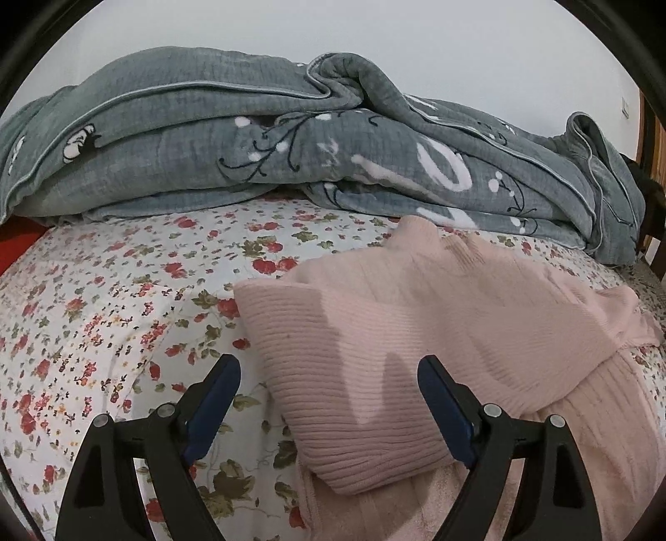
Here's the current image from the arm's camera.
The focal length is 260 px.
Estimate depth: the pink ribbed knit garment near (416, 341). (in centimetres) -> 14.9 cm.
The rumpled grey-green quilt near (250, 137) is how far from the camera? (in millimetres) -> 260 mm.
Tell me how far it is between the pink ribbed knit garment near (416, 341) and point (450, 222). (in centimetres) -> 23.9 cm.
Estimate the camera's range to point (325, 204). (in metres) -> 0.332 m.
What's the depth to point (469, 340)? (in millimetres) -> 154 mm.
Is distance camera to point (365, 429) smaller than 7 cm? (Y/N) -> N.
